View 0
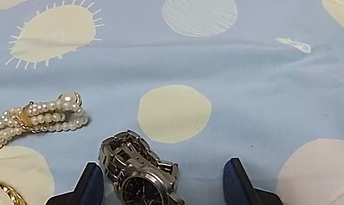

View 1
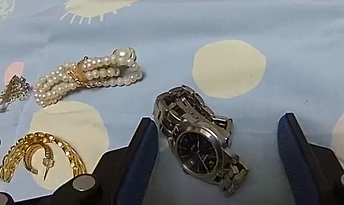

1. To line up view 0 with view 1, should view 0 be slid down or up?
up
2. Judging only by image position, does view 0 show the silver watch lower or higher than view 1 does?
lower
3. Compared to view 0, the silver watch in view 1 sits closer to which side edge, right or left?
right
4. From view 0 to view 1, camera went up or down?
down
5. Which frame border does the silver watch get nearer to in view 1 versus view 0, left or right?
right
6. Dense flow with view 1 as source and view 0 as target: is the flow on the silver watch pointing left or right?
left
